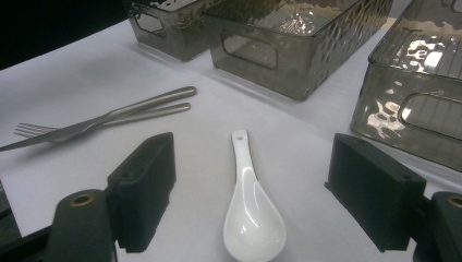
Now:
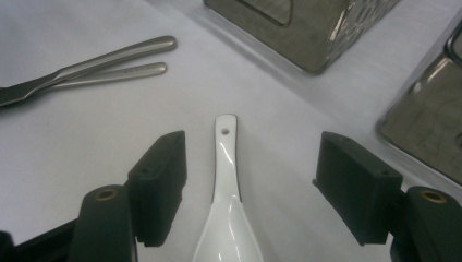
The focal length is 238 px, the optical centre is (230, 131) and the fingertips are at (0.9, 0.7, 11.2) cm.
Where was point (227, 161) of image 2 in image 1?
[244, 156]
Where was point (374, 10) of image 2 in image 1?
[332, 57]
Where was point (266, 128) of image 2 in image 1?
[270, 136]
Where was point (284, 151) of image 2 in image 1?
[286, 149]
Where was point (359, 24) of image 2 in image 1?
[324, 65]
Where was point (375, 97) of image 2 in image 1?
[346, 111]
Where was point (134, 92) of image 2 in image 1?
[166, 123]
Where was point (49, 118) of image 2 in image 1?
[101, 145]
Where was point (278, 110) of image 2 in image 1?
[277, 125]
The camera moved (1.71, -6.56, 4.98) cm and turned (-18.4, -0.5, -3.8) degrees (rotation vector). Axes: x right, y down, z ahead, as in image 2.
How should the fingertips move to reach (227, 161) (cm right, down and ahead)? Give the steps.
Match in image 1: (244, 156)
Lens distortion: small
With the camera's turn undone = (244, 156) rotated by (18.4, 0.5, 3.8) degrees = (247, 80)
Parallax in y = 80 − 161 = -81 px
Pixels from centre = 80 − 131 = -51 px
Depth = (focal length × move down − pixels from centre × move ahead) ÷ parallax = (238 × (-6.56) − (-51) × 4.98) ÷ (-81) = (-1561.28 − (-253.98)) ÷ (-81) = -1307.3 ÷ (-81) = 16.1 cm
Right of the camera = (x − centre x) × depth ÷ focal length = (227 − 230) × 16.1 ÷ 238 = -0.2 cm
Down from the camera = (y − centre y) × depth ÷ focal length = (161 − 131) × 16.1 ÷ 238 = 2.0 cm
From the fingertips = (right, down, depth) − fingertips = (-0.2, 2.0, 16.1) − (0.9, 0.7, 11.2) = (-1.1, 1.3, 4.9) cm
Is that point where the fingertips would close? no
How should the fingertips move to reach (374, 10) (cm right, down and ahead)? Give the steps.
Match in image 1: (332, 57)
Lens distortion: small
With the camera's turn undone = (332, 57) rotated by (18.4, 0.5, 3.8) degrees = (360, -31)
Parallax in y = -31 − 10 = -41 px
Pixels from centre = -31 − 131 = -162 px
Depth = (focal length × move down − pixels from centre × move ahead) ÷ parallax = (238 × (-6.56) − (-162) × 4.98) ÷ (-41) = (-1561.28 − (-806.76)) ÷ (-41) = -754.52 ÷ (-41) = 18.4 cm
Right of the camera ≈ 11.2 cm
Down from the camera ≈ -9.5 cm
From the fingertips = (right, down, depth) − fingertips = (11.2, -9.5, 18.4) − (0.9, 0.7, 11.2) = (10.3, -10.2, 7.2) cm
Is that point where the fingertips would close? no
